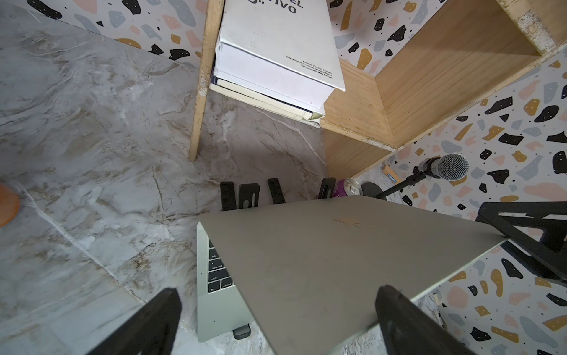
Query: Can the hand, opened 8.8 centimeters, get around the microphone @ <449, 168>? Write 1 for yes and 0 for no.
Result: 1
Query: What is the longest dimension of the microphone @ <449, 168>? Answer in a sentence.
Result: The physical length of the microphone @ <449, 168> comes to roughly 10.1 centimeters.
Query: I want to know how far the microphone @ <449, 168> is from the camera. Answer in a sentence.
Result: The distance between the lens and the microphone @ <449, 168> is 39.0 centimeters.
